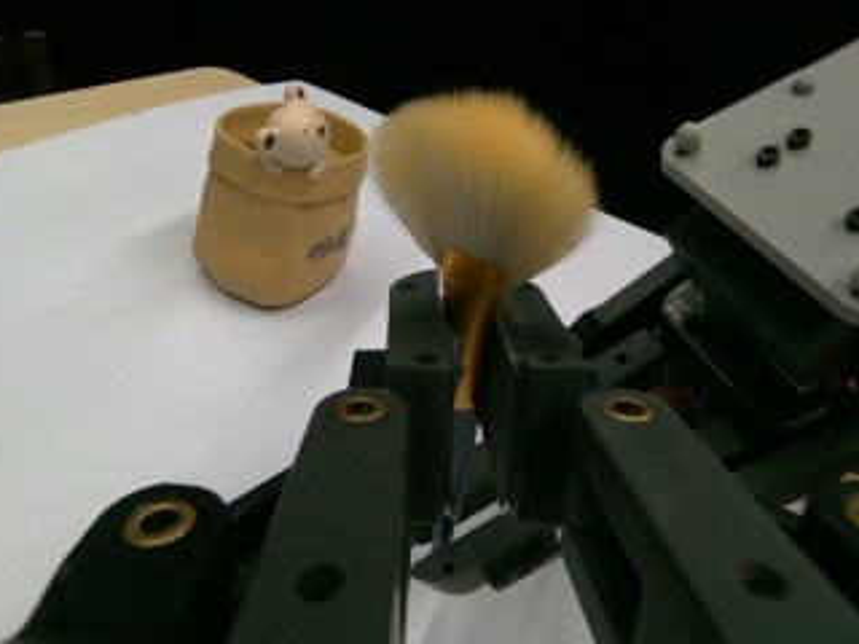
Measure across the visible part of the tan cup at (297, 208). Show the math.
Actual span: about 7.2 cm
Opposite edges: (205, 192), (356, 219)
Apparent span = sqrt((356 - 205)^2 + (219 - 192)^2) = 153 px
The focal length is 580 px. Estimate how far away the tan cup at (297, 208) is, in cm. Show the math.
Distance from the camera = focal length * actual span / apparent span = 580 * 7.2 / 153 = 27.3 cm
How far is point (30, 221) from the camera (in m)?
0.301
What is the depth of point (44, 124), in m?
0.414
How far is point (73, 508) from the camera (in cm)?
19.4
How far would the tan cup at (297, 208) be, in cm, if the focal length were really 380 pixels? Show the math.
Distance from the camera = focal length * actual span / apparent span = 380 * 7.2 / 153 = 17.9 cm
